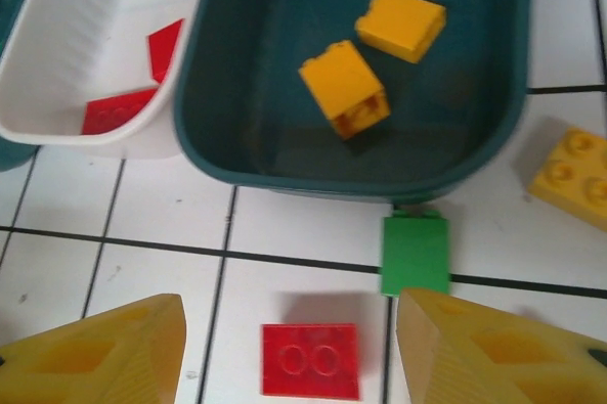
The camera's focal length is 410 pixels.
If this image were split down the middle into two tiles, which tile would lack the yellow brick at 571,177, right or left?
A) left B) right
Answer: A
To move the yellow brick at 571,177 onto the spot of the green lego at 416,257 by the shortest path, which way does it go in the image, left or right?
A) right B) left
Answer: B
The flat red lego at 310,360 is not as close as the green lego at 416,257 to which side edge of the photo, right or left?
A) right B) left
Answer: A
A graduated filter darkens the photo progressively toward its top edge. Which of the green lego at 416,257 or the flat red lego at 310,360 gets darkened more?
A) the flat red lego B) the green lego
Answer: B
